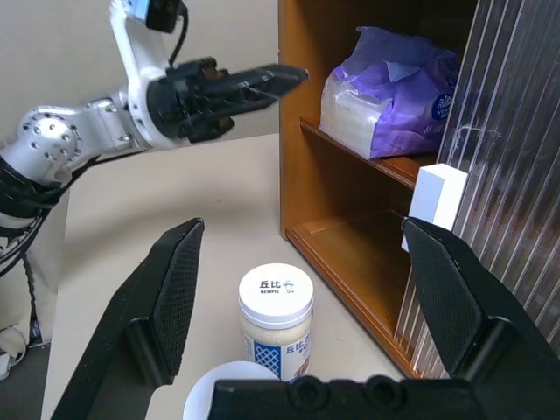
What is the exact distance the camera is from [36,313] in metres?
1.043

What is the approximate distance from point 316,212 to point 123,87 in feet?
0.749

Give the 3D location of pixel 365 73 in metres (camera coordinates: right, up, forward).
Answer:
(0.066, 0.099, 0.251)

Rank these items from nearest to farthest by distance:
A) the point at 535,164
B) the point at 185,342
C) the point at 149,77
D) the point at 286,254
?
the point at 185,342 < the point at 535,164 < the point at 149,77 < the point at 286,254

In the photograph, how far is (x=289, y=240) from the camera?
1.326ft

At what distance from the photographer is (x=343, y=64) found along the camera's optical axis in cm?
26.7

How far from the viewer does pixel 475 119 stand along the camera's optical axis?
0.163 metres

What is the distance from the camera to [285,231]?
39.5 centimetres

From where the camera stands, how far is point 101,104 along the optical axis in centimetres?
28.1

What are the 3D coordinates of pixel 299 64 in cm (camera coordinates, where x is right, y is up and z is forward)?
(2.2, 13.0, 30.6)

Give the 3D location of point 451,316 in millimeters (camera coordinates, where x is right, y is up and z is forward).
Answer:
(40, -24, 78)

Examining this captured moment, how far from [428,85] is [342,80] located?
61 mm

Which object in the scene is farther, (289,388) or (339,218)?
(339,218)

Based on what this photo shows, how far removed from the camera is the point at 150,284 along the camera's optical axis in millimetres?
75

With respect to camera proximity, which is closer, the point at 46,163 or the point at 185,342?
the point at 185,342

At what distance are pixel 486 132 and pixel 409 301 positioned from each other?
0.130m

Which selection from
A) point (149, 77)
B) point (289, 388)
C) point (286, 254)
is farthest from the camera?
point (286, 254)

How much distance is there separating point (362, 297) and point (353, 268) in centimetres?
4.1

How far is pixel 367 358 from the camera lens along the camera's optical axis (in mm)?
275

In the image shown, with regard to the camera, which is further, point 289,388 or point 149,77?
point 149,77

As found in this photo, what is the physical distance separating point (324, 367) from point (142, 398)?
8.87 inches

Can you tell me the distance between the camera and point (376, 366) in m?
0.269

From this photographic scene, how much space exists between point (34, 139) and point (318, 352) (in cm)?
28.5
